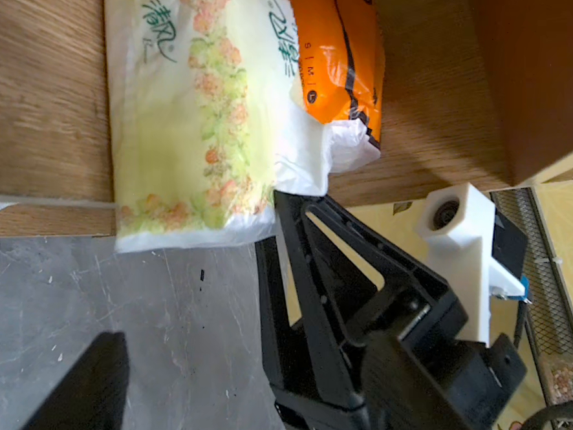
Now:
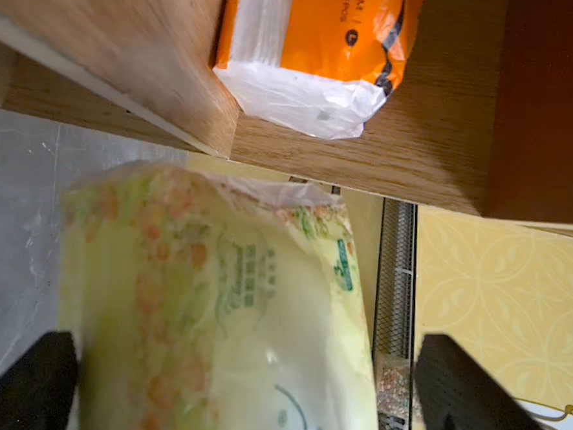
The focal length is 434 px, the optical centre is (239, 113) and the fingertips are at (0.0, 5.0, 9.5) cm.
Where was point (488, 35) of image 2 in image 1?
[460, 29]
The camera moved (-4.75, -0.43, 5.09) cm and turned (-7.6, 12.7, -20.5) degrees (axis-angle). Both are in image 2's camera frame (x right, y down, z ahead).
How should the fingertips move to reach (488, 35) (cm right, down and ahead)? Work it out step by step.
Match in image 1: (460, 29)
Lens distortion: small
With the camera's turn undone = (460, 29) rotated by (7.6, -12.7, 20.5) degrees = (378, 41)
Parallax in x = 378 - 488 = -110 px
Pixels from centre = 378 - 239 = 139 px
Depth = (focal length * move right - pixels from centre * move ahead) / parallax = (434 * (-4.75) - 139 * 5.09) / (-110) = (-2061.5 - 707.51) / (-110) = -2769.01 / (-110) = 25.2 cm
Right of the camera: about 14.5 cm
Down from the camera: about -4.2 cm
Offset = (right, down, depth) - fingertips = (14.5, -4.2, 25.2) - (0.0, 5.0, 9.5) = (14.5, -9.2, 15.7) cm
Would closing now pinch that exact spot? no
